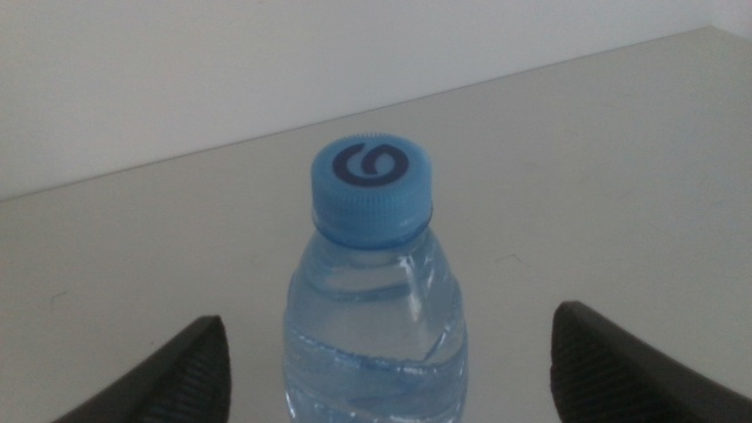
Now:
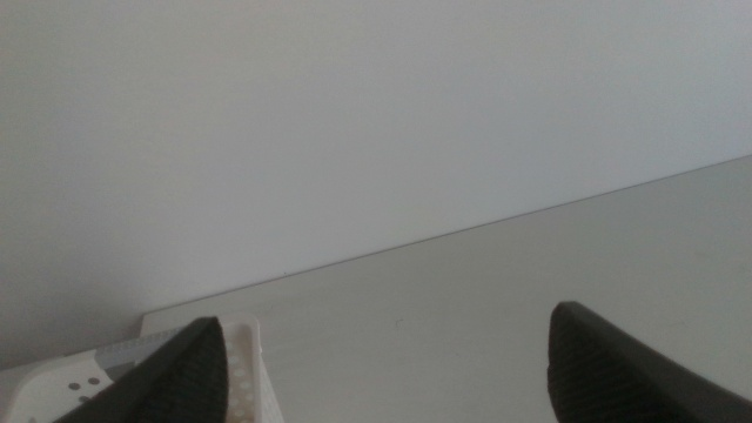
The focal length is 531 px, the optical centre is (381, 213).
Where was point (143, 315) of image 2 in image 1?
out of view
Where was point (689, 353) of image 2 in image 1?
[513, 293]
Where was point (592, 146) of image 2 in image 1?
[385, 27]
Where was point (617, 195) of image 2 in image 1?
[422, 108]
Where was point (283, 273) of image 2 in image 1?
out of view
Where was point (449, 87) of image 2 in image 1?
out of view
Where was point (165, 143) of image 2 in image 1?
out of view
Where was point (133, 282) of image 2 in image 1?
out of view
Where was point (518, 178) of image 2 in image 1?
[283, 67]
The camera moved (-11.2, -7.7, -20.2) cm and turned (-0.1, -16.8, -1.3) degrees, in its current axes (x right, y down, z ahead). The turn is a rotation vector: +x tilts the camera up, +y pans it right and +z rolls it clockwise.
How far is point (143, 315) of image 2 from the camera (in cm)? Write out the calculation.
Match in image 1: out of view, so can't triangulate
Estimated depth ~ 65.5 cm
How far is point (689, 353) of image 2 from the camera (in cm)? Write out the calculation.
Match in image 1: (513, 293)
Lens distortion: small
Without the rotation = (513, 293) rotated by (0.1, 16.8, 1.3) degrees = (695, 308)
Disparity in y = 308 - 353 = -45 px
Pixels from centre = 308 - 213 = 95 px
Depth = (focal length * move down - pixels from centre * move ahead) / disparity = (531 * (-7.7) - 95 * (-20.2)) / (-45) = (-4088.7 - (-1919)) / (-45) = -2169.7 / (-45) = 48.2 cm
